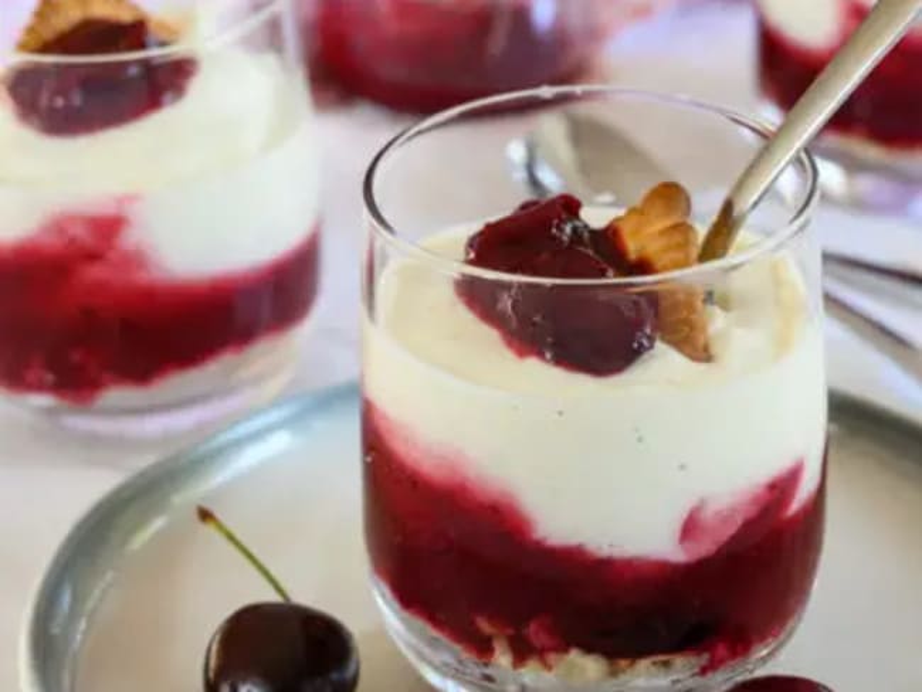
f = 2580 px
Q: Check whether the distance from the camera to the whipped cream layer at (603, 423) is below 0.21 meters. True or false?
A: false
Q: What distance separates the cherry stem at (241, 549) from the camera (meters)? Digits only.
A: 0.457
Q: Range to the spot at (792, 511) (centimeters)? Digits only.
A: 41.1
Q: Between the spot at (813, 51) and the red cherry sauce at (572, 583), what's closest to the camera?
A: red cherry sauce at (572, 583)
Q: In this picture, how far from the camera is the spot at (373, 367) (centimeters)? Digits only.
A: 41.6
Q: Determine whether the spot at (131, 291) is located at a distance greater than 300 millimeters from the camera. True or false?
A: true
